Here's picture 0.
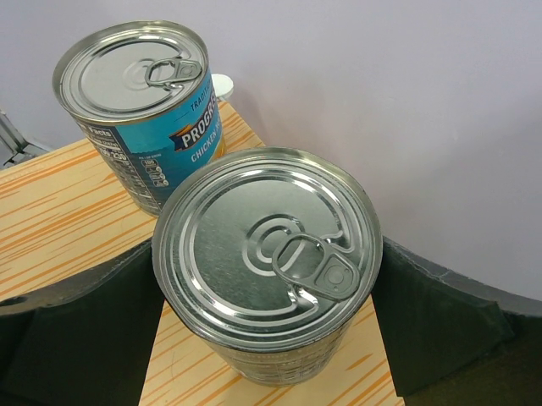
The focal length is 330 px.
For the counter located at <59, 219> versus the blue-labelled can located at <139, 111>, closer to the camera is the blue-labelled can.
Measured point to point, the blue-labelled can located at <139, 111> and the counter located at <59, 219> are 142 mm apart.
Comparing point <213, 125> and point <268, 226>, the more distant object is point <213, 125>.
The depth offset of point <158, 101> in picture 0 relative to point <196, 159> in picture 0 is -35 mm.
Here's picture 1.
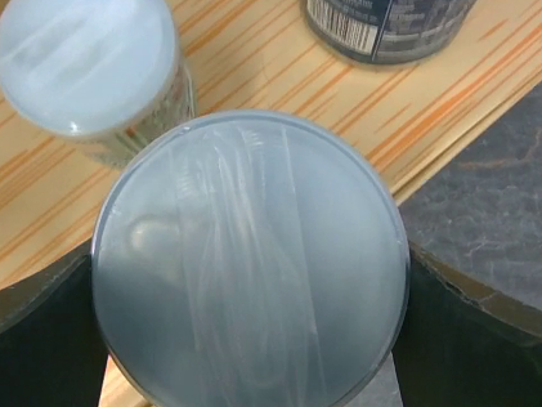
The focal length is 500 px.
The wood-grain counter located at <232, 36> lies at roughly 252 mm from the camera.
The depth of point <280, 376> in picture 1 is 119 mm.
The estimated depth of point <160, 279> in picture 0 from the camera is 112 mm.
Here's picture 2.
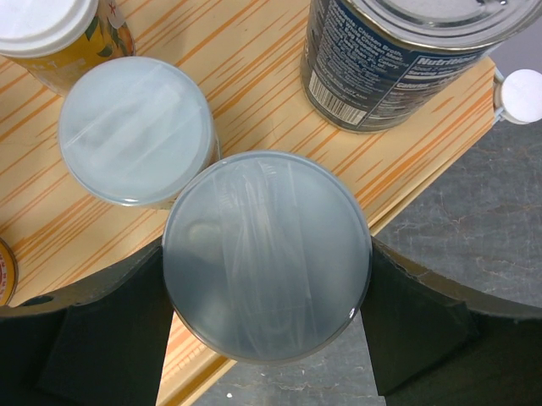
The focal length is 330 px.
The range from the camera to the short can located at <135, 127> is 147 mm.
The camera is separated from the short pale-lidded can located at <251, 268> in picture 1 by 118 mm.
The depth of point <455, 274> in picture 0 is 97 mm.
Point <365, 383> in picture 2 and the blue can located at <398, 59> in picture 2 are 503 mm apart.
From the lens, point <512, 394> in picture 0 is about 63 mm away.
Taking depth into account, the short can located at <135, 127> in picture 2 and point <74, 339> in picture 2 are 103 mm apart.
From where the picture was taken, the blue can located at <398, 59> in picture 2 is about 121 mm away.
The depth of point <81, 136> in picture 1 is 179 mm.
